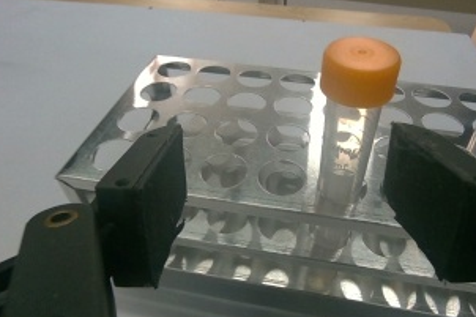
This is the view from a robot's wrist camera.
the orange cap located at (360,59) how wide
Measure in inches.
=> 0.8 inches
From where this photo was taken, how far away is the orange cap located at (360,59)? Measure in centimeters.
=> 8.9 centimeters
